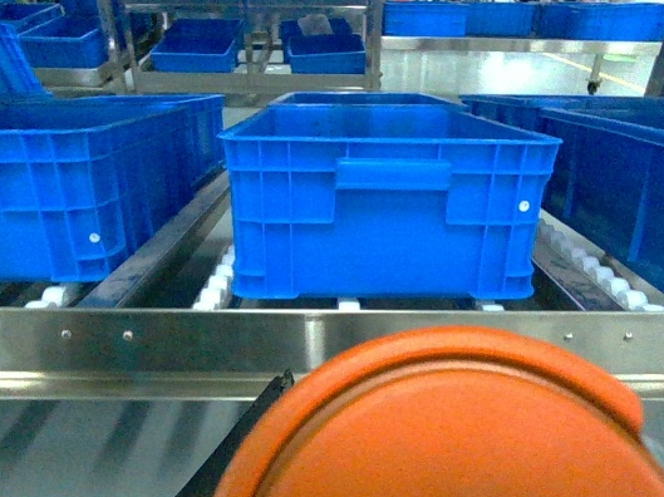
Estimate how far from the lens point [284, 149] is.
458 millimetres
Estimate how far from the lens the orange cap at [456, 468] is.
75 millimetres
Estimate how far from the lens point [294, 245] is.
494 millimetres
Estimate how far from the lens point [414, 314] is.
457 millimetres
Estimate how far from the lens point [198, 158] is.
1050 millimetres
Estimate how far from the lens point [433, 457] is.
76 millimetres
